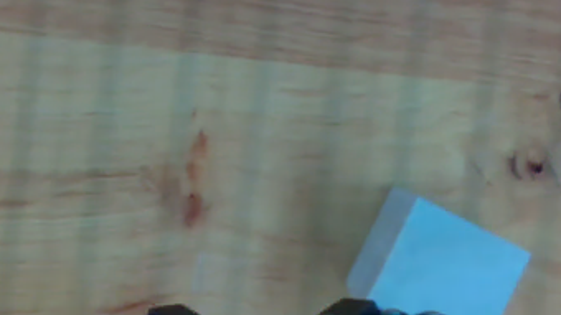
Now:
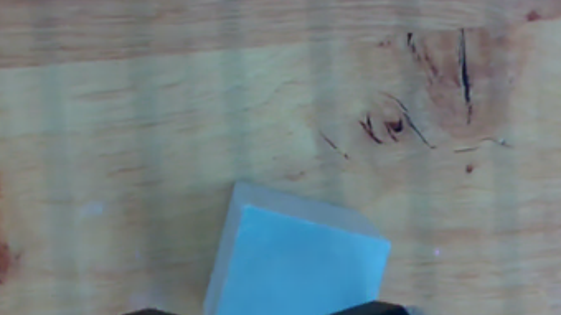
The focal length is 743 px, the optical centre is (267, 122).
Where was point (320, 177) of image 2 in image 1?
[464, 196]
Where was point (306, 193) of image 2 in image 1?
[449, 207]
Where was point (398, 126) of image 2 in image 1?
[539, 167]
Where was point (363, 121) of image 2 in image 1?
[510, 157]
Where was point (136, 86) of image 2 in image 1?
[329, 91]
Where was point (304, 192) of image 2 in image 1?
[448, 206]
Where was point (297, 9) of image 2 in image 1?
[473, 54]
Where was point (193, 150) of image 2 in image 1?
[365, 152]
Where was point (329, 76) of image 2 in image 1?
[488, 114]
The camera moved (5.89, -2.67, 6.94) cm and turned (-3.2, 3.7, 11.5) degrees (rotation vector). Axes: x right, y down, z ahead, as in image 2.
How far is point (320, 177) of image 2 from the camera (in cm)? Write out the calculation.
Match in image 1: (464, 196)
Lens distortion: small
Without the rotation = (464, 196) rotated by (3.2, -3.7, -11.5) degrees = (420, 119)
Shift in x = 420 - 320 = 100 px
Pixels from centre = 420 - 267 = 153 px
Depth = (focal length * move right - pixels from centre * move ahead) / shift = (743 * 5.89 - 153 * 6.94) / 100 = (4376.27 - 1061.82) / 100 = 3314.45 / 100 = 33.1 cm
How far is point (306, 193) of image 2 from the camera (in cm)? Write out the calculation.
Match in image 1: (449, 207)
Lens distortion: small
Without the rotation = (449, 207) rotated by (3.2, -3.7, -11.5) degrees = (407, 132)
Shift in x = 407 - 306 = 101 px
Pixels from centre = 407 - 267 = 140 px
Depth = (focal length * move right - pixels from centre * move ahead) / shift = (743 * 5.89 - 140 * 6.94) / 101 = (4376.27 - 971.6) / 101 = 3404.67 / 101 = 33.7 cm
